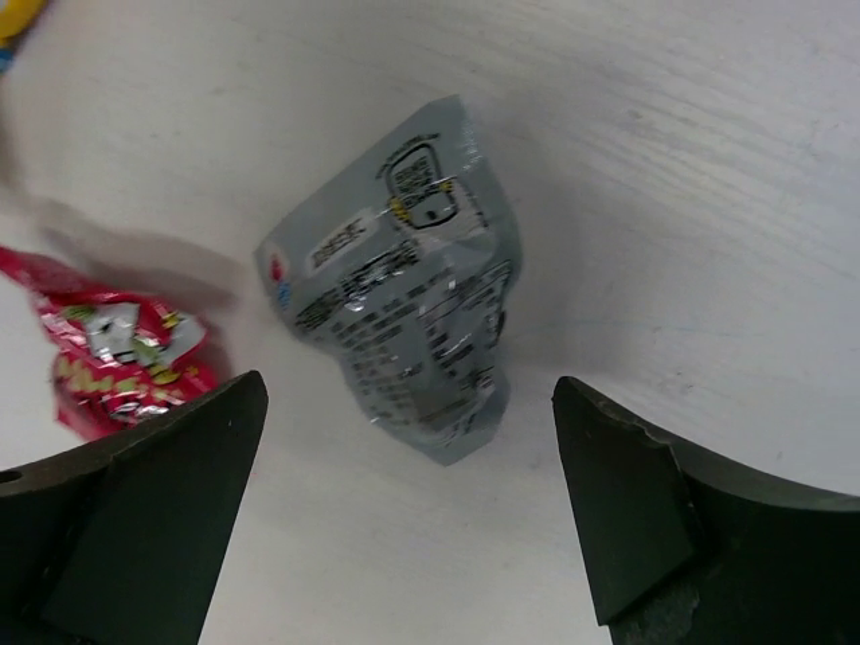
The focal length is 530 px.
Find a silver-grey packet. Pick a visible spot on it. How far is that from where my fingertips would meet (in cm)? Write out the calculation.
Where the fingertips would meet: at (408, 389), depth ≈ 14.9 cm
Silver-grey packet: at (403, 303), depth ≈ 14.5 cm
Forward = object depth - fingertip depth = 14.5 - 14.9 = -0.4 cm
Right of the fingertips ≈ -0.1 cm
Down from the fingertips ≈ -2.4 cm
Straight-line distance = √(forward² + right² + down²) = √((-0.4)² + (-0.1)² + (-2.4)²) = 2.4 cm
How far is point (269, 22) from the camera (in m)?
0.149
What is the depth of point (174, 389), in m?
0.190
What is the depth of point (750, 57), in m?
0.130
